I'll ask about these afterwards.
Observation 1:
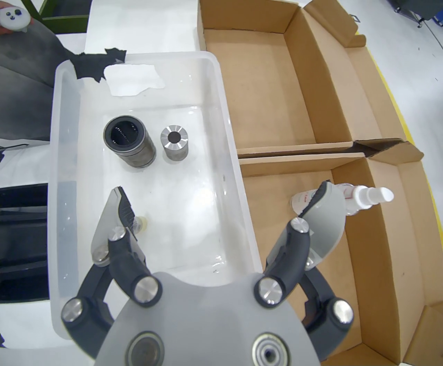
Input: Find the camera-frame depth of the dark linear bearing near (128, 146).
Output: Somewhere near 7.9 inches.
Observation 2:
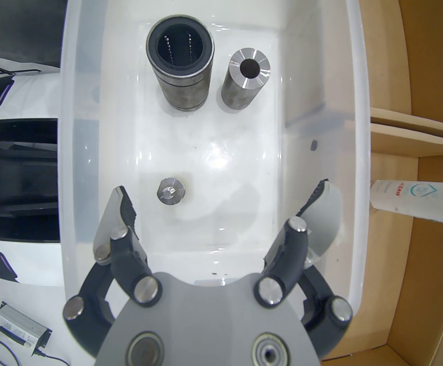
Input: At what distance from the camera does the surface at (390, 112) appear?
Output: 5.5 inches or so.
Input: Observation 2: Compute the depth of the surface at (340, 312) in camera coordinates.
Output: Estimated at 2.4 inches.
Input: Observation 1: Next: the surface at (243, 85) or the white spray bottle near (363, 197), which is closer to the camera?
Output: Looks like the white spray bottle near (363, 197).
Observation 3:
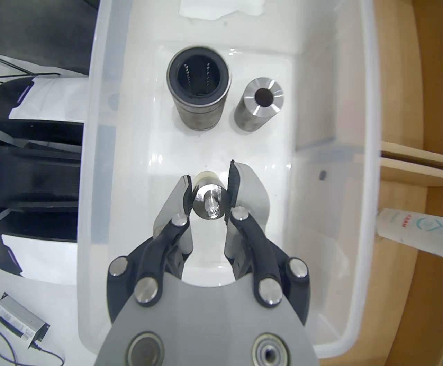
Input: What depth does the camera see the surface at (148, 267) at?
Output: About 2.5 inches from the camera.
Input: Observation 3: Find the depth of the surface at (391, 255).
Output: That's 8.3 inches.
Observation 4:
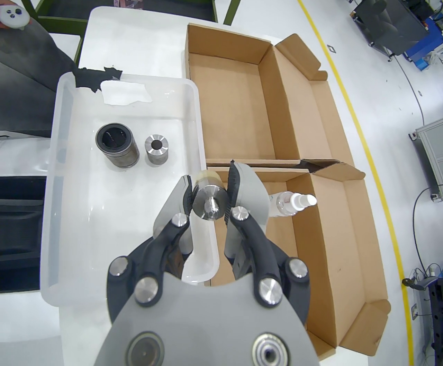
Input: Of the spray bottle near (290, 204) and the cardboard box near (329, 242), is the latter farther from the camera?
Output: Yes.
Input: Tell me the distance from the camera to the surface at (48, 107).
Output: Maybe 18.6 inches.
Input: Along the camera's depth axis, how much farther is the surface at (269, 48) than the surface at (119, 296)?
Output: Depth difference is 13.7 inches.
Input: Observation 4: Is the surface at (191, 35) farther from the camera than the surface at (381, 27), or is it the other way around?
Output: That's the surface at (381, 27).
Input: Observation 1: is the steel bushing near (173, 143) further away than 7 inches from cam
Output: Yes.
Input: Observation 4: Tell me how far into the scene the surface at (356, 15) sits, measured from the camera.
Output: Roughly 93.0 inches from the viewpoint.
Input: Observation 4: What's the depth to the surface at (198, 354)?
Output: The camera is 1.7 inches from the surface at (198, 354).
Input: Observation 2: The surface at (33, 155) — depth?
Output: The depth is 16.5 inches.
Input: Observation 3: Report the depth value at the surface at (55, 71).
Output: Around 16.1 inches.
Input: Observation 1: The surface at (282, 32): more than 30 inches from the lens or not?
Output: No.
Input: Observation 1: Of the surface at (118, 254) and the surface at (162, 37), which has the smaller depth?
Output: The surface at (118, 254), by the look of it.
